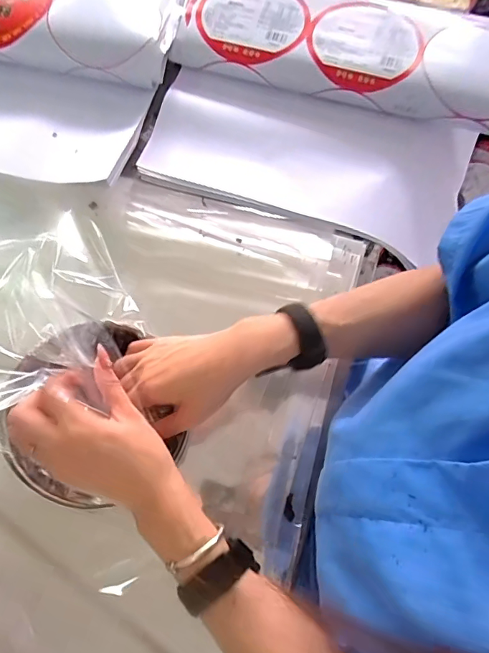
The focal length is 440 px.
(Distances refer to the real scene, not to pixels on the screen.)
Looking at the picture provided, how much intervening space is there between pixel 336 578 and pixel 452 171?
601 mm

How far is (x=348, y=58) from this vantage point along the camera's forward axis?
2.162 ft

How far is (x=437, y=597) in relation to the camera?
0.740ft

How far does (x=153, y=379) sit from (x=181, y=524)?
0.130 meters

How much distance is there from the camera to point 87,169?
1.833 ft

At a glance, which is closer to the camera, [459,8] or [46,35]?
[46,35]

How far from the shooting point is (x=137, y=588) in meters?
0.403

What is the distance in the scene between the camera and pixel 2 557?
0.387m

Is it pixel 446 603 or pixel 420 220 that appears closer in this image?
pixel 446 603

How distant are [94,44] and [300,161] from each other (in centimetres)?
31.8

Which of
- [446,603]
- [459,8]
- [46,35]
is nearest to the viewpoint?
[446,603]

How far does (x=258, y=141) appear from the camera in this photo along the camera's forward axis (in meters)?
0.633

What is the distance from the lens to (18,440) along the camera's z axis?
329 millimetres

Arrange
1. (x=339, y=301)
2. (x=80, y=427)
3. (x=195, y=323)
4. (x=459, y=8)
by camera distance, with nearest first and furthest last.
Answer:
(x=80, y=427), (x=339, y=301), (x=195, y=323), (x=459, y=8)

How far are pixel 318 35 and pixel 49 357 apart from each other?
559 millimetres

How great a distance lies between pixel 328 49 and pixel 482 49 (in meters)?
0.207

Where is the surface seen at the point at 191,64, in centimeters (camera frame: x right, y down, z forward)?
(-8.0, -35.9, 67.3)

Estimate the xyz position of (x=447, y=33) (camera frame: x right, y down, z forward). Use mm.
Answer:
(273, -392, 687)

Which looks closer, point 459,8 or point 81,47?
point 81,47

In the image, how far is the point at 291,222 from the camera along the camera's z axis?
58.6cm

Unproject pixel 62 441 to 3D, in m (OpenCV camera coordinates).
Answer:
(-0.139, 0.089, 0.318)

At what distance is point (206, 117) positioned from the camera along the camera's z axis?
64.2cm

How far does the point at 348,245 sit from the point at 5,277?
0.416m
